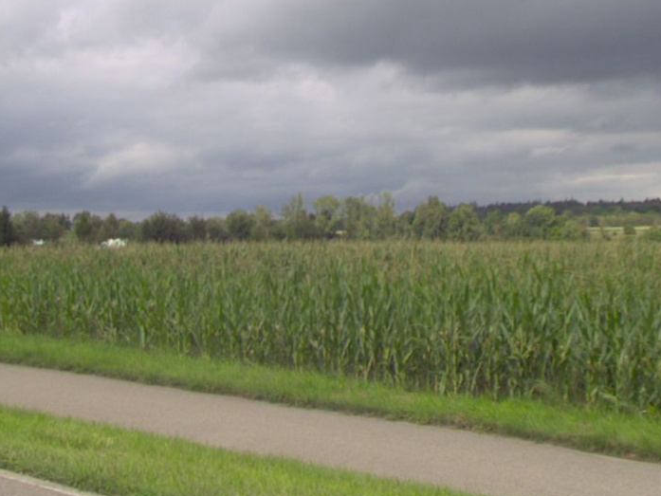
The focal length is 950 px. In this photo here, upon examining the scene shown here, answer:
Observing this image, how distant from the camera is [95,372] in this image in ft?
45.4

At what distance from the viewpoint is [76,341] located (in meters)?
16.7

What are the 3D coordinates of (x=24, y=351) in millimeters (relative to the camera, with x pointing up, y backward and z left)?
(-1662, -15081, 5025)

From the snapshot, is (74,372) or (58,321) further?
(58,321)

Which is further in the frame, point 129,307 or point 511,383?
point 129,307

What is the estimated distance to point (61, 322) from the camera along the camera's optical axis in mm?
19100

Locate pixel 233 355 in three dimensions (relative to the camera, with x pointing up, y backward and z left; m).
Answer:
(-1.61, -14.57, 1.51)

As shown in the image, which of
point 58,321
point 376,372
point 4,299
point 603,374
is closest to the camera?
point 603,374

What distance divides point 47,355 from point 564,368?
7767mm

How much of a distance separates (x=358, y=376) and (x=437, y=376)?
1900mm

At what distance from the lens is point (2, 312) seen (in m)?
18.2

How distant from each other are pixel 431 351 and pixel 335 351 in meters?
3.04

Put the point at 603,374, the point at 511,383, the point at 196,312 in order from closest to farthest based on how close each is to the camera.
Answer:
1. the point at 603,374
2. the point at 511,383
3. the point at 196,312

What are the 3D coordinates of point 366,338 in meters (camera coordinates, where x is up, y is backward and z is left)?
(-1.19, -13.19, -0.46)

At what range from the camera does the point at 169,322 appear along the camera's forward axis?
15.4 meters

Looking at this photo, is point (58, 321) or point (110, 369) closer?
point (110, 369)

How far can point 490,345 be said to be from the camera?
12.2 m

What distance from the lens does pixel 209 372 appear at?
13518 mm

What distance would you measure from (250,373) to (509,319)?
3.71 meters

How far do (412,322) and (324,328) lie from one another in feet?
3.96

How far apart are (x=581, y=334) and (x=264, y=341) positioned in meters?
4.41

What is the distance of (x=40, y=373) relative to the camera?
1424cm

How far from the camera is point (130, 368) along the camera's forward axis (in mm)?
13722
